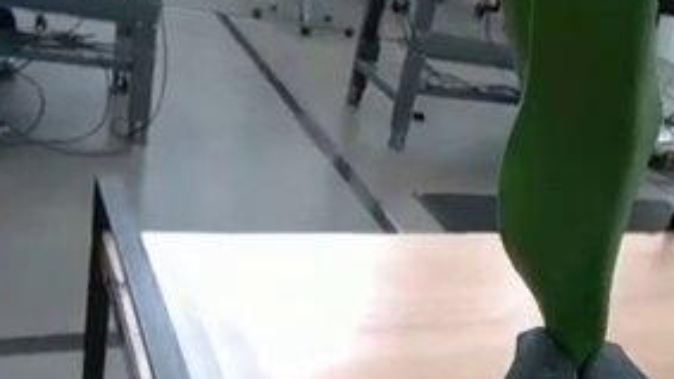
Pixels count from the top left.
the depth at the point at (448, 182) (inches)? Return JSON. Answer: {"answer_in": 135.6}
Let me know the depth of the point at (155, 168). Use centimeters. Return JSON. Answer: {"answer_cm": 302.9}
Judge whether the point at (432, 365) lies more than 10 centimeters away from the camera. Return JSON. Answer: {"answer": true}
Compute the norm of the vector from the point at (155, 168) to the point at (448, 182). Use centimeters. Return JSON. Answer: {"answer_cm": 121.0}
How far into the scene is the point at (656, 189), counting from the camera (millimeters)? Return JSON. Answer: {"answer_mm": 3837}
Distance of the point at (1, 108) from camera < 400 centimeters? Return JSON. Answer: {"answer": true}
